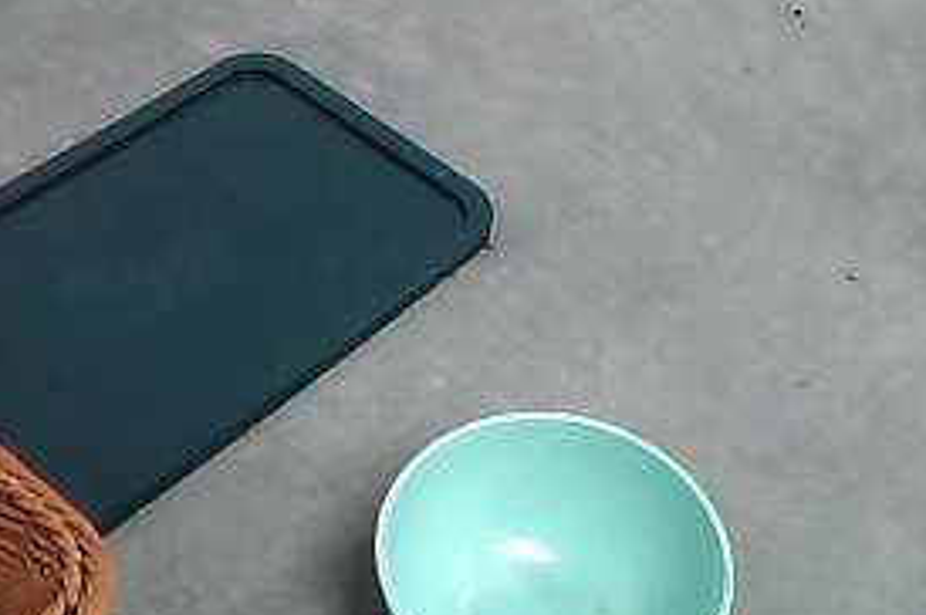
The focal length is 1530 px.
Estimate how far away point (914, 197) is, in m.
0.74
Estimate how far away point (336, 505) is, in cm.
57.8
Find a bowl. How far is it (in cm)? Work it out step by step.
Pixel: (555, 569)
Opposite edges: (376, 576), (735, 576)
Apparent size = 735 - 376 = 359 px
Physical size: about 12.3 cm
Depth = focal length * physical size / apparent size = 1530 * 12.3 / 359 = 52.4 cm
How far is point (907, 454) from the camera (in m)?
0.63
